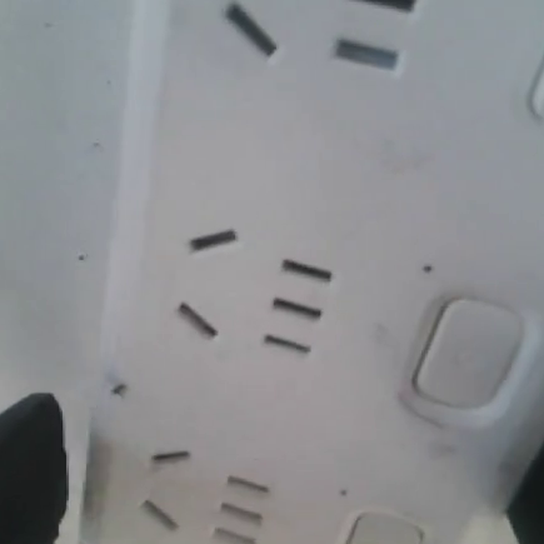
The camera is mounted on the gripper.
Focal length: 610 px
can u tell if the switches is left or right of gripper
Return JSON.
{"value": "right"}
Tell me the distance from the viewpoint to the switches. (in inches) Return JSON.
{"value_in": 3}
